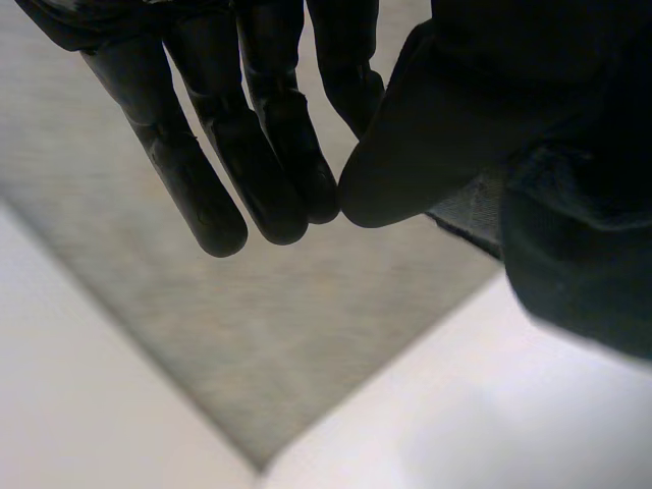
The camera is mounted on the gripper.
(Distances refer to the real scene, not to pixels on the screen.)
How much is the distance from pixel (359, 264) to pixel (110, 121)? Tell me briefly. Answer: roughly 391 mm
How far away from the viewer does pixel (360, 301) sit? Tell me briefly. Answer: Approximately 574 mm.
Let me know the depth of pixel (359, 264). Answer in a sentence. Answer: That's 567 mm.
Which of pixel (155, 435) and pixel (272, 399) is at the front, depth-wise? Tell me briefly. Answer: pixel (155, 435)
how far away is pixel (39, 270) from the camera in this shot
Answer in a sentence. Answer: I'd estimate 528 mm.
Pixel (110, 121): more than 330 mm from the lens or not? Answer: Yes.
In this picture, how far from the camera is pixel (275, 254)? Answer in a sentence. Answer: It's 563 mm away.
